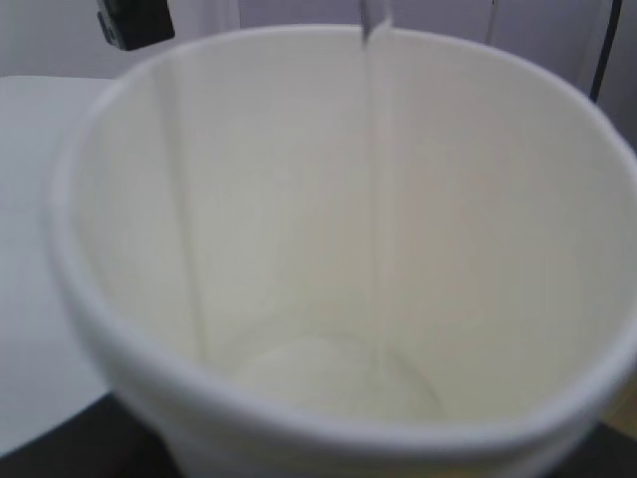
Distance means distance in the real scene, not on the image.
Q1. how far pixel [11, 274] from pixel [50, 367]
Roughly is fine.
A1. Around 9 cm.

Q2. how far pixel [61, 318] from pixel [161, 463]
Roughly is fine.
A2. Around 24 cm.

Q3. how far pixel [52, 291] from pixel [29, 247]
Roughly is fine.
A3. Around 5 cm.

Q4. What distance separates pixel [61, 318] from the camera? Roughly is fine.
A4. Around 28 cm.

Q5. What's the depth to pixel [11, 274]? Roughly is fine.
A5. Around 31 cm.

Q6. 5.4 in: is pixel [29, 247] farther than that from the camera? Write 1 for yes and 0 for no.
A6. 1

